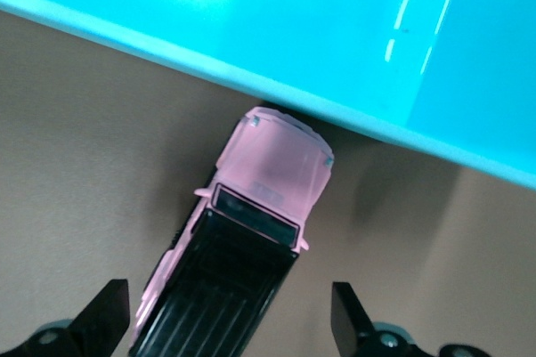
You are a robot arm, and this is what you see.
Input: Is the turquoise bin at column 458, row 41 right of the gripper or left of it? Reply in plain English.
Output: Right, I think.
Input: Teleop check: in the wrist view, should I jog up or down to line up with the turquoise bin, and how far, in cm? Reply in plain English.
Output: Shift 11.7 centimetres up to line up.
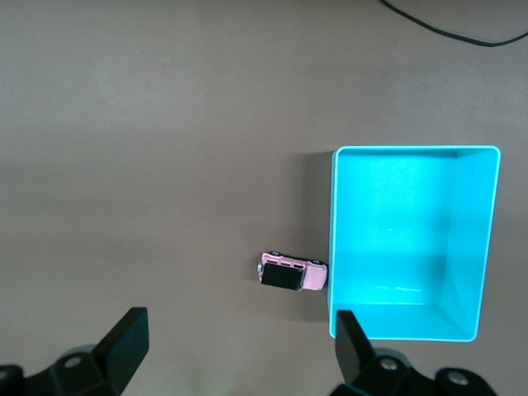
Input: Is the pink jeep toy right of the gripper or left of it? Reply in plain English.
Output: Right, I think.
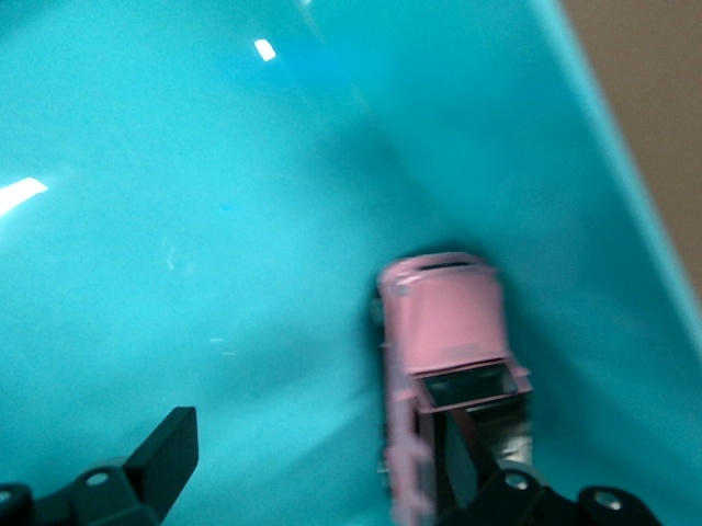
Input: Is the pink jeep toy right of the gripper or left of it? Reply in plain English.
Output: Right, I think.
